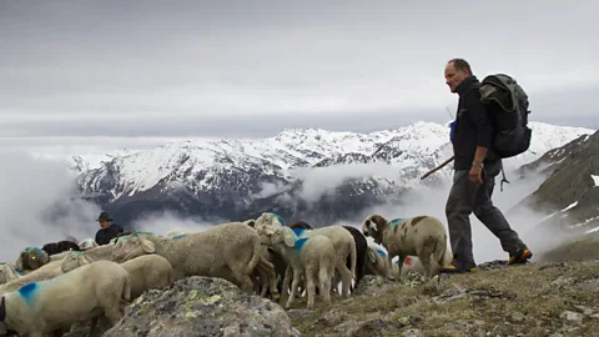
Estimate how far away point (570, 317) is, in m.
7.885
